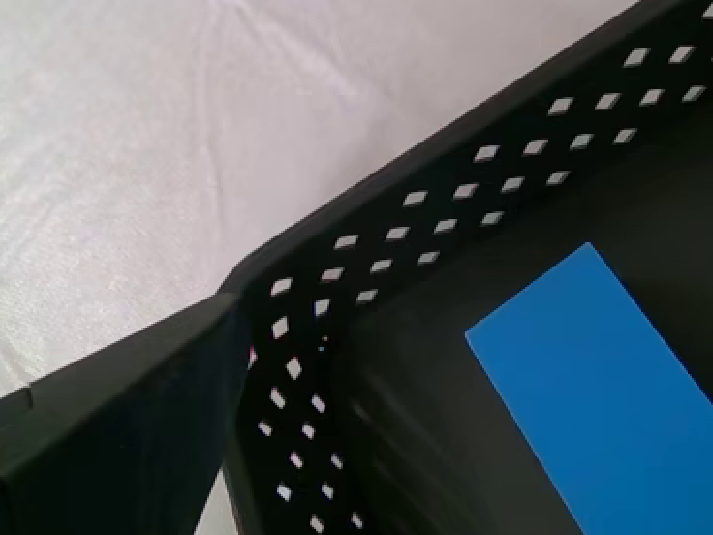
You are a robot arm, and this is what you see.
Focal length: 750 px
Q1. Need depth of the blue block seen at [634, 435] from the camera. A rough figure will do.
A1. 176 millimetres.

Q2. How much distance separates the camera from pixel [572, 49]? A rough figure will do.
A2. 181 millimetres.

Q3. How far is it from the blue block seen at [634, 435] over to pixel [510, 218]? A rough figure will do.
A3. 80 millimetres.

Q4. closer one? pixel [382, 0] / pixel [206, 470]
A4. Pixel [206, 470].

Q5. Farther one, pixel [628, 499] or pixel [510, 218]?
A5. Pixel [510, 218].

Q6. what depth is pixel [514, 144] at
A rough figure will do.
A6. 199 millimetres.

